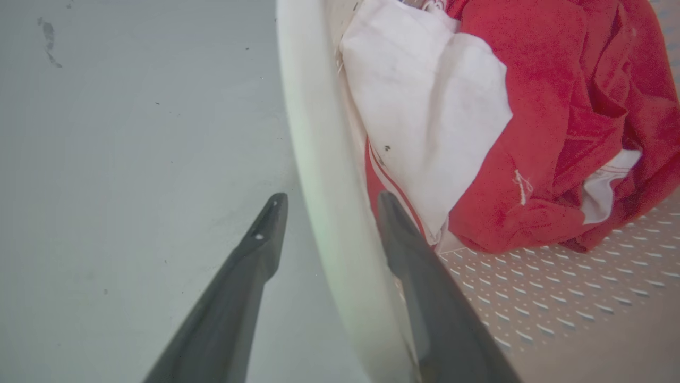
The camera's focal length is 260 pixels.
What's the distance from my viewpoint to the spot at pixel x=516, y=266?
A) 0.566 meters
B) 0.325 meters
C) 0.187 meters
C
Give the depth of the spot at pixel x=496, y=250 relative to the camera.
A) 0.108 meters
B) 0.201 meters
B
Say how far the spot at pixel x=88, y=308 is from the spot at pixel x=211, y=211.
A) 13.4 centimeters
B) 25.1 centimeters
A
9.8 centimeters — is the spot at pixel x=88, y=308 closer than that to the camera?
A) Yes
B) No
B
